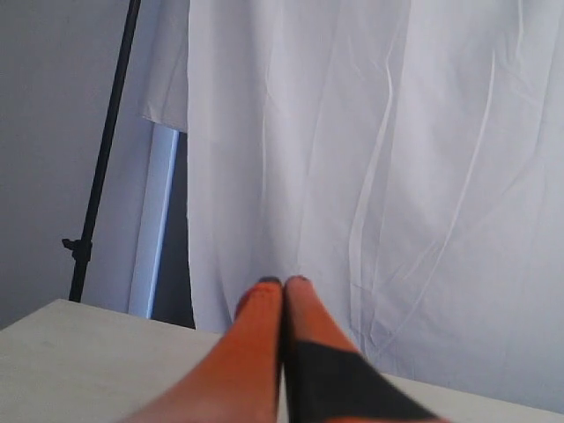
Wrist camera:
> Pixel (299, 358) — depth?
3.1 inches.
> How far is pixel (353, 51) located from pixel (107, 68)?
21.2 inches.
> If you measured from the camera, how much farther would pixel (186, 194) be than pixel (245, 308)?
28.4 inches.
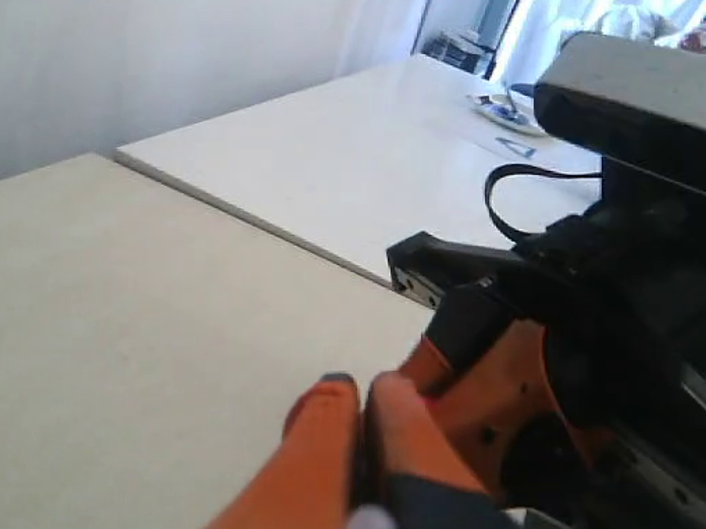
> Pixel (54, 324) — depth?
22.4 inches.
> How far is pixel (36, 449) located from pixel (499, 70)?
84.3 inches.
